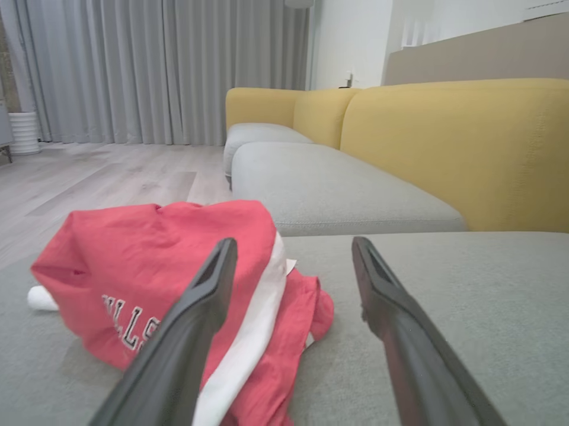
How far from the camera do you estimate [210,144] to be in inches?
139.21

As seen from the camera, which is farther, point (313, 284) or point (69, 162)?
point (69, 162)

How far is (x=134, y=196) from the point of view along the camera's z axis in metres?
1.697

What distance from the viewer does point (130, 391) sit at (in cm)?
5.6

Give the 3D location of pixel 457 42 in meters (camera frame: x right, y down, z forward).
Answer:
(0.733, -0.725, 1.206)

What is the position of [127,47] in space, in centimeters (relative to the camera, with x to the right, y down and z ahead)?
(-161.5, -171.8, 305.1)

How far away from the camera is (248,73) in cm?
336.4

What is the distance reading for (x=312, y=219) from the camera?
2.059 ft

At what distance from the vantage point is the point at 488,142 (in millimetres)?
708

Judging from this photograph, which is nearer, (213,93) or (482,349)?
(482,349)

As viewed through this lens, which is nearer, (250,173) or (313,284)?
(313,284)

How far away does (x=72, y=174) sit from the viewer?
2077mm

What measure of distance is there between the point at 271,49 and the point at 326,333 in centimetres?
365.1

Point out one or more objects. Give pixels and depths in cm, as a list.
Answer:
- garment (152, 278): 19.8 cm

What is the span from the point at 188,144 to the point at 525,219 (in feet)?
11.140

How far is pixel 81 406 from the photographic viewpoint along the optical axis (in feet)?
0.608

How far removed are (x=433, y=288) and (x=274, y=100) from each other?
8.804 feet

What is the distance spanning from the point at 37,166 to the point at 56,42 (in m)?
1.542
